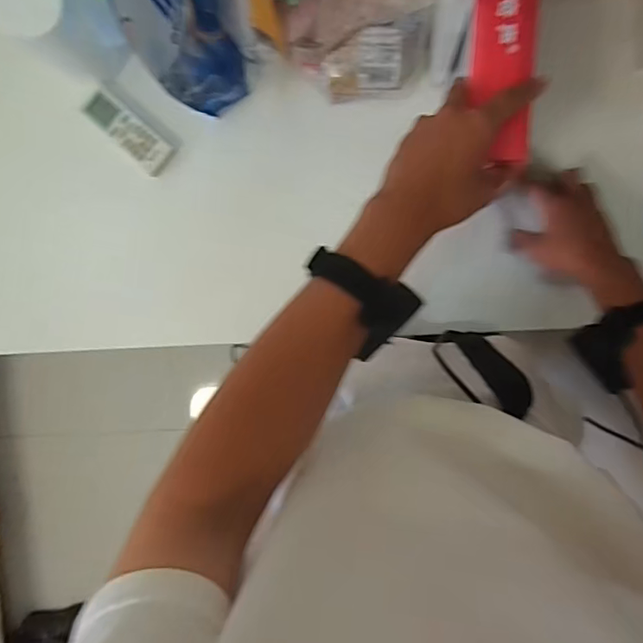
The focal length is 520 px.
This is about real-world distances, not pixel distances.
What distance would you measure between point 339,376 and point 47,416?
4.434ft

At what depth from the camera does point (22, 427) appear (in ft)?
4.789

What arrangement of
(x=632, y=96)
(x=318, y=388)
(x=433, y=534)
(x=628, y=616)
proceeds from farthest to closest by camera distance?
(x=632, y=96)
(x=318, y=388)
(x=433, y=534)
(x=628, y=616)

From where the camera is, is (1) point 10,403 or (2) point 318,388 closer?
(2) point 318,388

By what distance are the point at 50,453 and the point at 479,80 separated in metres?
1.502

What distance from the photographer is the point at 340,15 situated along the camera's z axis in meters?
0.526

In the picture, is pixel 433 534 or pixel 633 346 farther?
pixel 633 346

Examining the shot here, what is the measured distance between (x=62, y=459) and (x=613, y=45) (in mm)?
1570

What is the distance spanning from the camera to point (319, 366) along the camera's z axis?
354mm

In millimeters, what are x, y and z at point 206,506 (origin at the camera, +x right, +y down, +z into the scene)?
(-67, 110, 311)

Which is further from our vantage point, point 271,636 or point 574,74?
point 574,74

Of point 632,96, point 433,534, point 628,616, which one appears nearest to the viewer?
point 628,616

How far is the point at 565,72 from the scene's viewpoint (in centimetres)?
62.9

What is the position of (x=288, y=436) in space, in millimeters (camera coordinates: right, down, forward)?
(-22, 77, 350)

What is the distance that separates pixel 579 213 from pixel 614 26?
0.249 metres

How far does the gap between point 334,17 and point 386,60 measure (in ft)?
0.237

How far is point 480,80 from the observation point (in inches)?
16.44

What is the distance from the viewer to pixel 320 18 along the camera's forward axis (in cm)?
53.4

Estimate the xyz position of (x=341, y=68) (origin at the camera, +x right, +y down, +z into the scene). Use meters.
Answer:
(0.024, -0.282, 0.582)

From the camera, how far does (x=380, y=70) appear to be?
0.575 meters

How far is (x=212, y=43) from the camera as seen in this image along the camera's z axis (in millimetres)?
563

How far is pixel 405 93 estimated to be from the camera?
2.003 feet

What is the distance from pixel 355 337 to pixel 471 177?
147mm
